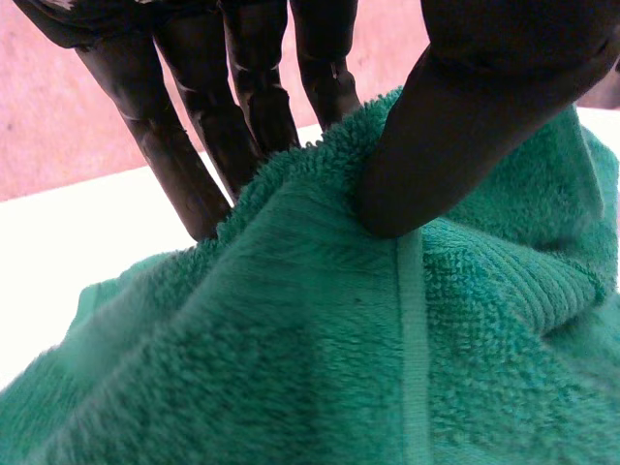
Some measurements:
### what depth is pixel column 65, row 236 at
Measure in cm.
41.8cm

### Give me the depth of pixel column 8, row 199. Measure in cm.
55.8cm

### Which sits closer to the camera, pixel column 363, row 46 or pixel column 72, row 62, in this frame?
pixel column 72, row 62

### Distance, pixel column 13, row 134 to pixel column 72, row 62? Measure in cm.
13.2cm

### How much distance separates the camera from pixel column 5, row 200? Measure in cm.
55.7cm

